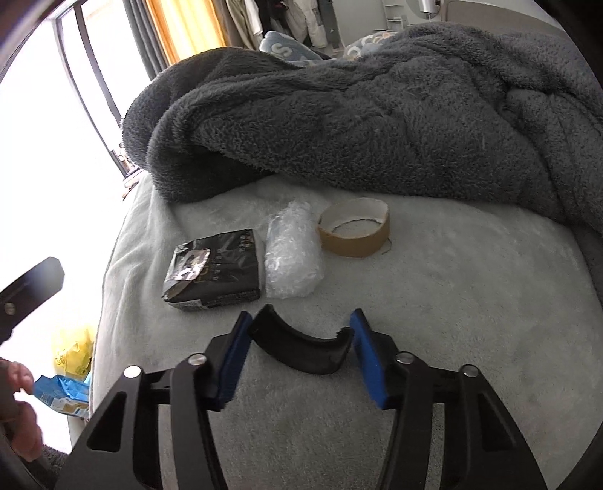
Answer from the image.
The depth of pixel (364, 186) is 0.186m.
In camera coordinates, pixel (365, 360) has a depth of 0.088m.
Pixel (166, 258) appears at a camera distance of 0.180m.
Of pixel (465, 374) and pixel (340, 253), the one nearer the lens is pixel (465, 374).
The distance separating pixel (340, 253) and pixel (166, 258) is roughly 0.147m.
